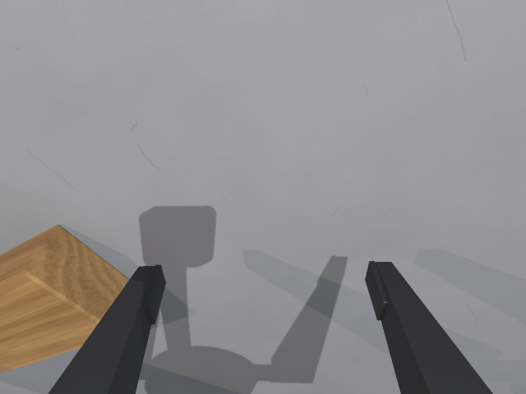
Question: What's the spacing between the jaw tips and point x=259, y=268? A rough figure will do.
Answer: 2 inches

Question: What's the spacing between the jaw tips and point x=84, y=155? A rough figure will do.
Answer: 3 inches

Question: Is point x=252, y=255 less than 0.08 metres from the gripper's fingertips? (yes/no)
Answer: yes

